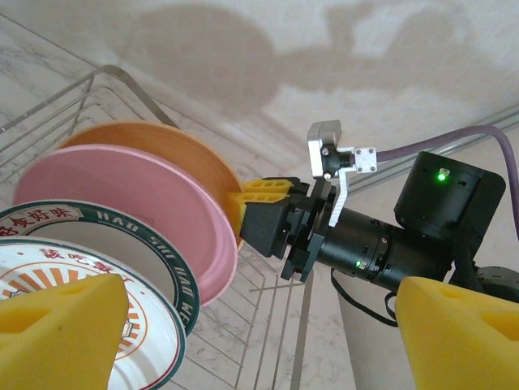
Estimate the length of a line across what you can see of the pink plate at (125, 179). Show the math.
True size: about 17.2 cm
Edge pixels: (44, 157), (236, 260)
Apparent size = sqrt((236 - 44)^2 + (260 - 157)^2) = 218 px
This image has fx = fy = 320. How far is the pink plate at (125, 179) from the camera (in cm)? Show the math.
Depth = focal length * true size / apparent size = 320 * 17.2 / 218 = 25.2 cm
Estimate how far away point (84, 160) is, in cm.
24.5
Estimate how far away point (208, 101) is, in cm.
55.4
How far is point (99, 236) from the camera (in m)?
0.236
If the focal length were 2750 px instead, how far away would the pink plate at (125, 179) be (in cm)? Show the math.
Depth = focal length * true size / apparent size = 2750 * 17.2 / 218 = 217.0 cm
